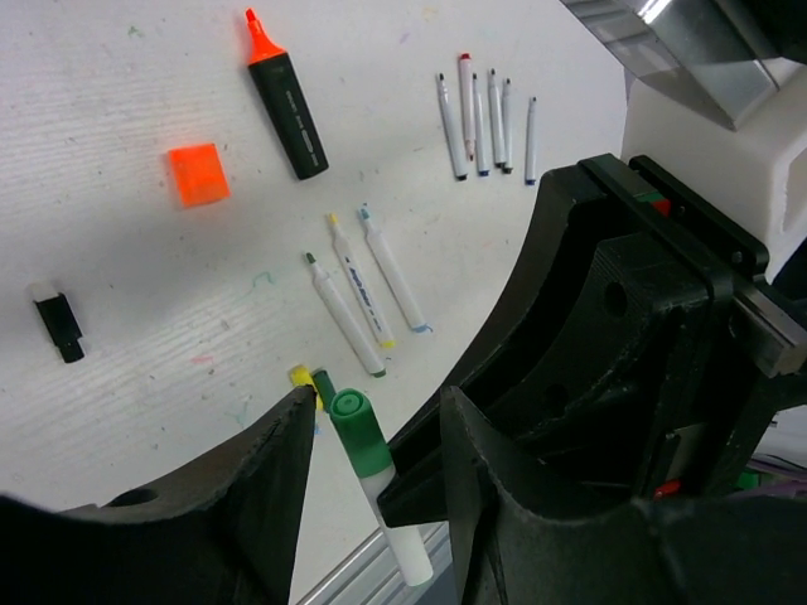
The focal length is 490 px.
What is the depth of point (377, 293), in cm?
37.8
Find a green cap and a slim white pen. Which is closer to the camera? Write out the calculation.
Green cap: at (354, 421), depth: about 14.3 cm
Slim white pen: at (362, 347), depth: about 36.2 cm
Depths: 14.3 < 36.2
Answer: green cap
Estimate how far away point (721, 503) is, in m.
0.04
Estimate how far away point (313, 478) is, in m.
0.35
